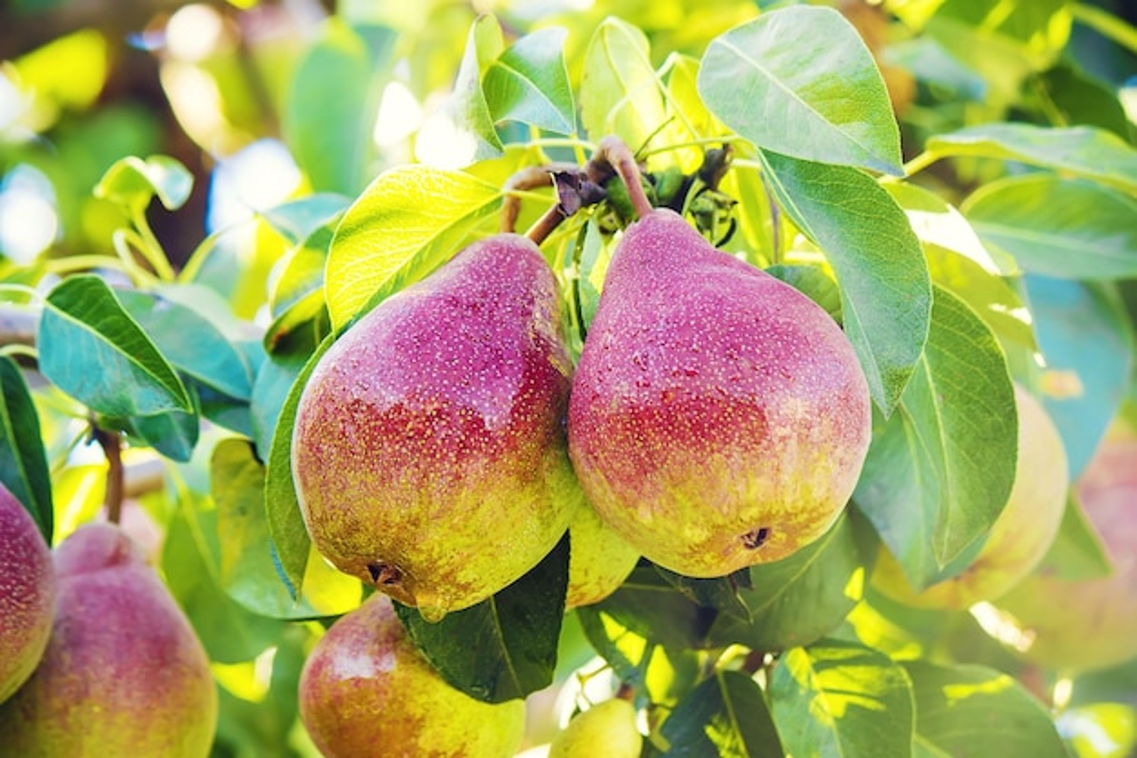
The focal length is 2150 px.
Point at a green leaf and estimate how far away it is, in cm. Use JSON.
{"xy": [945, 449], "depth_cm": 55.1}
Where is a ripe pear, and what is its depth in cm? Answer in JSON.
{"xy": [442, 431], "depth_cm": 47.0}
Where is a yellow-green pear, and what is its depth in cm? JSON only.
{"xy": [1008, 528], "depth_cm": 61.7}
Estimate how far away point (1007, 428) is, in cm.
54.8
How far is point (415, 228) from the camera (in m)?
0.54
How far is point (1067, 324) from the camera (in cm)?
77.1
